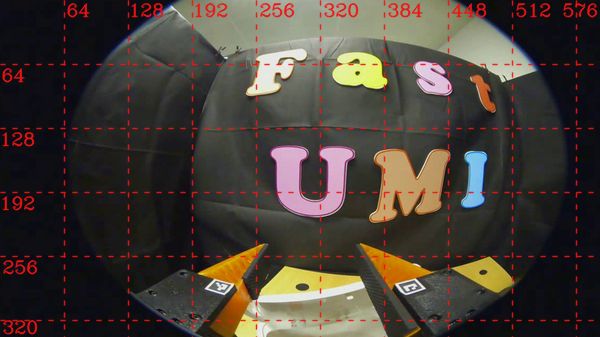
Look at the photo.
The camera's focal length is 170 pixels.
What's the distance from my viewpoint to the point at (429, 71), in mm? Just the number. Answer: 451
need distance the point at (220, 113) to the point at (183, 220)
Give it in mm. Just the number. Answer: 590
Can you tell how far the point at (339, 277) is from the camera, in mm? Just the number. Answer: 544
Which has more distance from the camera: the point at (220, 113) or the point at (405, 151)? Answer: point at (220, 113)
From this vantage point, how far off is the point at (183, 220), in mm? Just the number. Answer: 595
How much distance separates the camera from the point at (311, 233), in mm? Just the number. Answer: 594
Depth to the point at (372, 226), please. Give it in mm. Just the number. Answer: 539
